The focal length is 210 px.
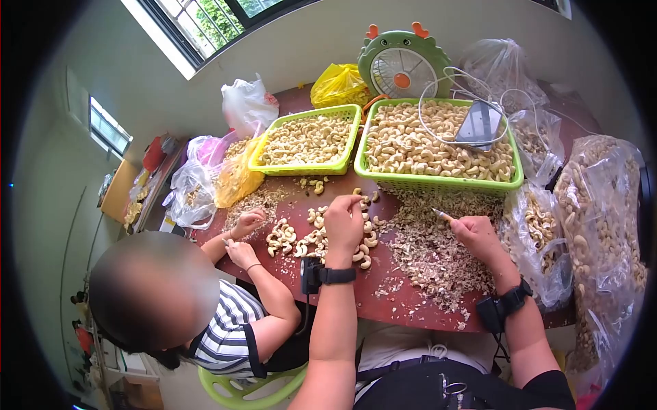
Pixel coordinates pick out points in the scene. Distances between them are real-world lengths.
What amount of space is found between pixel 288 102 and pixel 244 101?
0.706ft

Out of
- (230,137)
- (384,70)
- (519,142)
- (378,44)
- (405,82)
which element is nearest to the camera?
(519,142)

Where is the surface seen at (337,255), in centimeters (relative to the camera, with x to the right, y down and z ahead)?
(0.5, 6.6, 33.8)

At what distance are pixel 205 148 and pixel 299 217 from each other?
0.677 m

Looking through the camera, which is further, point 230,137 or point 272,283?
point 230,137

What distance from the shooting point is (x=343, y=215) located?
1.135 feet

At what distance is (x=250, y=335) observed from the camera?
1.089ft

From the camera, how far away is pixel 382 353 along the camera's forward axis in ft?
1.308

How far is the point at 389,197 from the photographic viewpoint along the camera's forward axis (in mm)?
465

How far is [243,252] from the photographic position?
449mm

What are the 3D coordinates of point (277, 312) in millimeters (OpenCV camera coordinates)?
(-118, 202, 393)

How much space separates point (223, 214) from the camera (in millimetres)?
673

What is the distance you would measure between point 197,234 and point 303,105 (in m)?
0.701

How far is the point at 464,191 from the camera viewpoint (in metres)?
0.361

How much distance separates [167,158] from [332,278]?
1.986 metres

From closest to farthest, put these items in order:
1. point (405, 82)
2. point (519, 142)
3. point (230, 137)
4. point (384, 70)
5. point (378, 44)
point (519, 142) < point (378, 44) < point (405, 82) < point (384, 70) < point (230, 137)

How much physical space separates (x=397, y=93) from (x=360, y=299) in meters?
0.578

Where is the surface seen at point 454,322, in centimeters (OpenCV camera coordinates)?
(21.5, 19.3, 29.5)

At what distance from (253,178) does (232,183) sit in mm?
89

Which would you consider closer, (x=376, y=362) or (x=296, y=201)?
(x=376, y=362)

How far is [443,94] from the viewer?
1.382ft

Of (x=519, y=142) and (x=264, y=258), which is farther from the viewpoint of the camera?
(x=264, y=258)

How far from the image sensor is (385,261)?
0.401 meters
